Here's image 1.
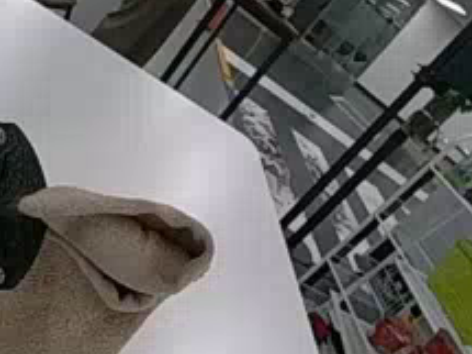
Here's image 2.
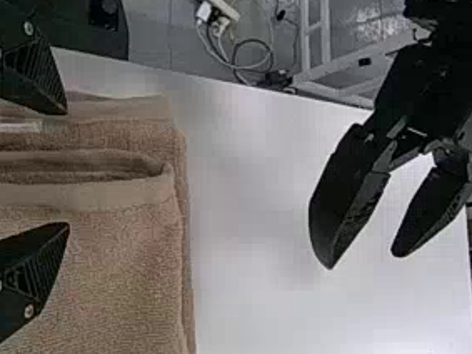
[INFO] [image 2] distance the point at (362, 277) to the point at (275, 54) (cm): 121
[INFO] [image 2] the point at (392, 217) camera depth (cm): 46
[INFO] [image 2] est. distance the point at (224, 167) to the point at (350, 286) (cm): 20
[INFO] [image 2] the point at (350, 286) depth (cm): 41
